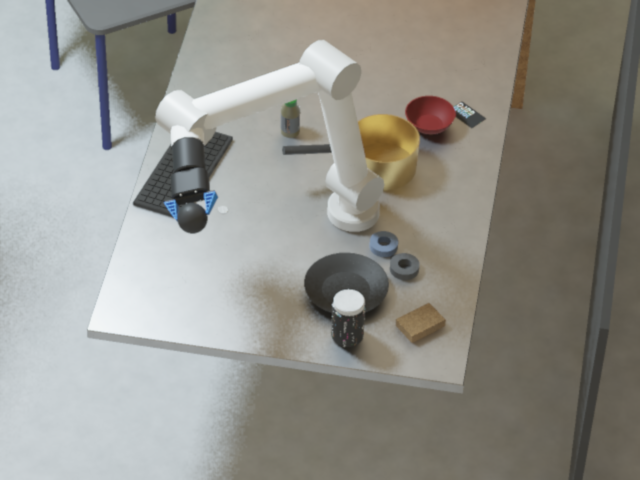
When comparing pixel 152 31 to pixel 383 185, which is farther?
pixel 152 31

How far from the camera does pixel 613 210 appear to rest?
4896 mm

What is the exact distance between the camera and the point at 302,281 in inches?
199.98

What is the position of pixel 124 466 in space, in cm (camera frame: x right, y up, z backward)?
(-48.8, -56.6, -551.4)

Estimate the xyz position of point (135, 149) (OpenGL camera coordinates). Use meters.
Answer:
(-0.527, 0.259, -6.307)

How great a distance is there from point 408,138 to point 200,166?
0.745 meters

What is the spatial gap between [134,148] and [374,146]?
1133 millimetres

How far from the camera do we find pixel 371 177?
510.9 cm

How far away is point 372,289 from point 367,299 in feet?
0.106

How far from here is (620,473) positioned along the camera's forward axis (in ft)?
18.159

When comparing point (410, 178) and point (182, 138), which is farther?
point (410, 178)

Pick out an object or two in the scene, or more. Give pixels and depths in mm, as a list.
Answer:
- bowl [430,114]: 5475 mm

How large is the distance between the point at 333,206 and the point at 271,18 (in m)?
0.736

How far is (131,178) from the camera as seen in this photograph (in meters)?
6.224

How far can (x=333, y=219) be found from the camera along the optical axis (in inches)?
204.43

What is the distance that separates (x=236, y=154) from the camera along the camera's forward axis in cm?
536.7

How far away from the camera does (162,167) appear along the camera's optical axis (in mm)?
5305
